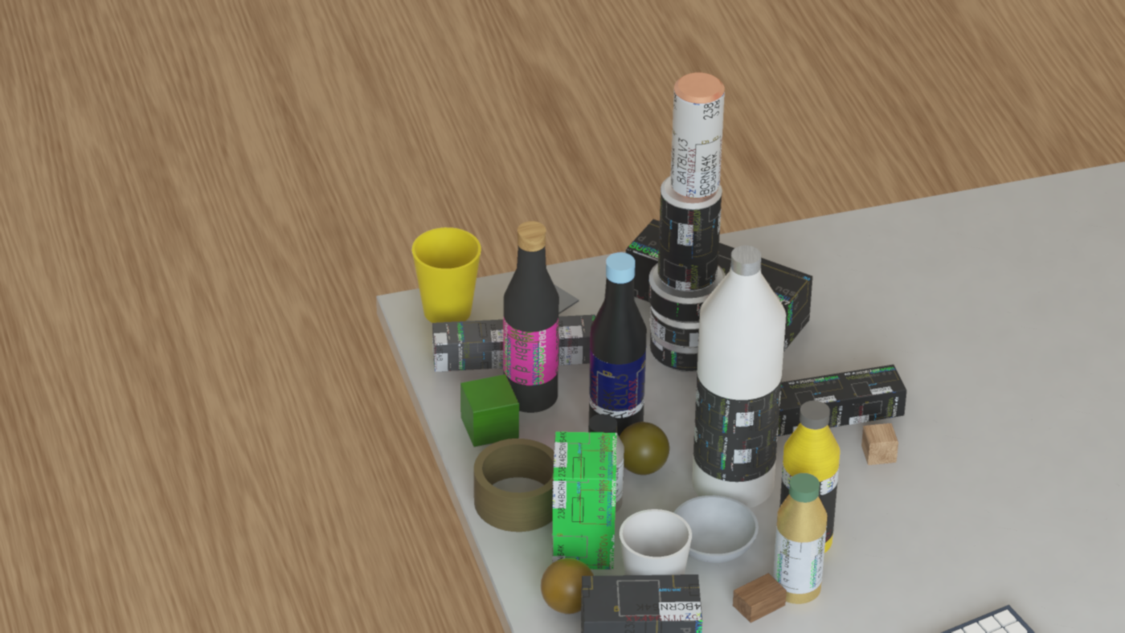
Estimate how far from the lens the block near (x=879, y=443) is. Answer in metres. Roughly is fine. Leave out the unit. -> 3.6
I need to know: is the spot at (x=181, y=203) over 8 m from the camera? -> Nope
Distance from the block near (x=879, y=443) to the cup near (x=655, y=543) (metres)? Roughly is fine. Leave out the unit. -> 0.3
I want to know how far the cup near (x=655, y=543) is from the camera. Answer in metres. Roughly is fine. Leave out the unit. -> 3.4
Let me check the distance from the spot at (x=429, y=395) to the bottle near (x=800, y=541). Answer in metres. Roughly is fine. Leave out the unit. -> 0.5
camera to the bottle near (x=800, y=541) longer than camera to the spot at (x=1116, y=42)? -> Nope
